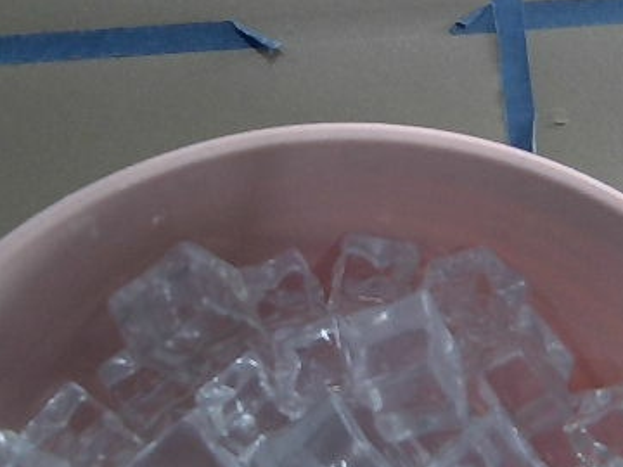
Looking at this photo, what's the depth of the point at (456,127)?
0.259 metres
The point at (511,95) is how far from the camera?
0.260 metres
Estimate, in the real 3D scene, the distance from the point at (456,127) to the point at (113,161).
0.111 metres
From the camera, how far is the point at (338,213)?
0.183 metres
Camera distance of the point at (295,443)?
0.181 metres
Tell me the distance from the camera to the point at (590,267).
0.172 metres
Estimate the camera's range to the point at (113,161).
0.257 metres
